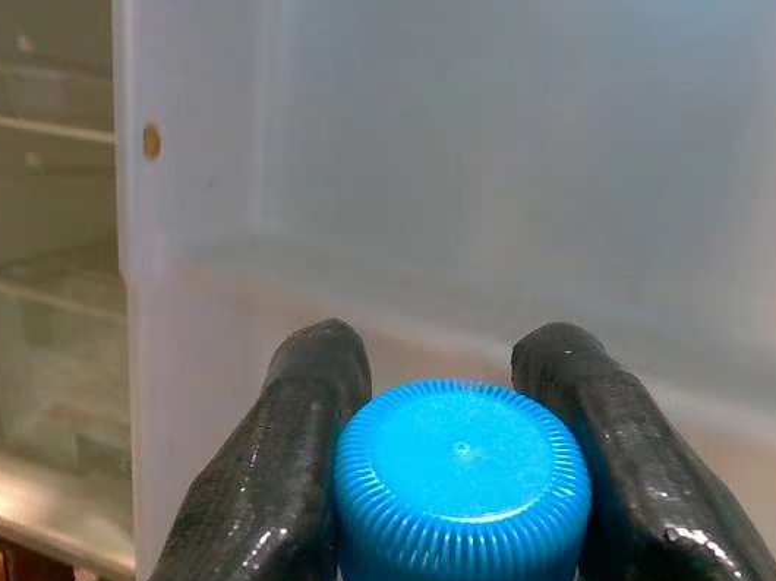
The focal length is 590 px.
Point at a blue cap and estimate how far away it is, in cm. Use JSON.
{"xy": [463, 490], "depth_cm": 6.3}
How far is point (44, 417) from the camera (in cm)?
69.5
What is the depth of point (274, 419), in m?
0.068
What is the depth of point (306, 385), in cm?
7.5
